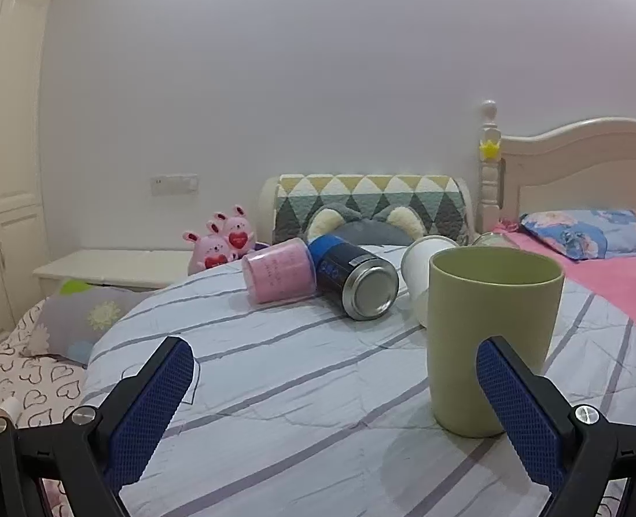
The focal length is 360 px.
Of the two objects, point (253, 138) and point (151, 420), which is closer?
point (151, 420)

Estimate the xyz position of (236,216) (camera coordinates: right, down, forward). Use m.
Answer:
(-0.242, -0.123, 1.043)

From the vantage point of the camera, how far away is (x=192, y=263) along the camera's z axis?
32.08 inches

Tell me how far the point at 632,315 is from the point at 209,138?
1.535 m

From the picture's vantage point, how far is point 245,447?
0.180 m

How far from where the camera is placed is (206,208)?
146.1cm

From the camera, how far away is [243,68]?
1.270m

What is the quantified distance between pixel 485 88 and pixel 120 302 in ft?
5.058

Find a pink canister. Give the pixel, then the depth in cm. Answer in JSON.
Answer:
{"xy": [280, 277], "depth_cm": 37.9}

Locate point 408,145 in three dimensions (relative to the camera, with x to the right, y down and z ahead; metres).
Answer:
(0.345, -0.431, 1.282)

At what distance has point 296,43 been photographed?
1218 mm

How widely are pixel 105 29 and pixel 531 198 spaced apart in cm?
213.4

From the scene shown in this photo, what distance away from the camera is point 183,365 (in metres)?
0.104

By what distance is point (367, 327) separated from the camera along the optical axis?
33.0cm

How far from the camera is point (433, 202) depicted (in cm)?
116.8

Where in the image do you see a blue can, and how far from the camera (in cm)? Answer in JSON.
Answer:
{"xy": [355, 280], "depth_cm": 33.1}

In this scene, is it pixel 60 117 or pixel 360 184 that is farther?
pixel 60 117

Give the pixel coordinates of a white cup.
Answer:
(422,268)

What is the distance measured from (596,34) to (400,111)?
3.562 feet

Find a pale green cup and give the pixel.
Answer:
(491, 332)
